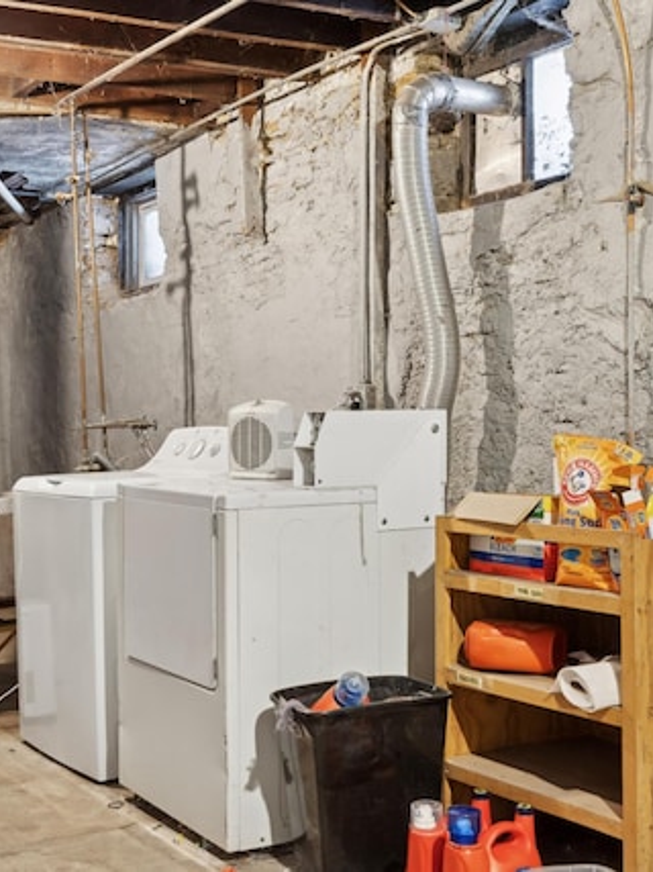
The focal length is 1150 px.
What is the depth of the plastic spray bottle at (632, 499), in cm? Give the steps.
Endpoints: (634, 464), (634, 531)
Real size ≈ 13.7 cm
Size in the image = 531 - 464 = 67 px
Distance = focal length × real size / size in the image = 1150 × 13.7 / 67 = 235.1 cm
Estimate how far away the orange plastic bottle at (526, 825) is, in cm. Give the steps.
Endpoints: (528, 804), (533, 851)
Real size ≈ 9.9 cm
Size in the image = √((533 - 528)² + (851 - 804)²) = 47 px
Distance = focal length × real size / size in the image = 1150 × 9.9 / 47 = 242.2 cm
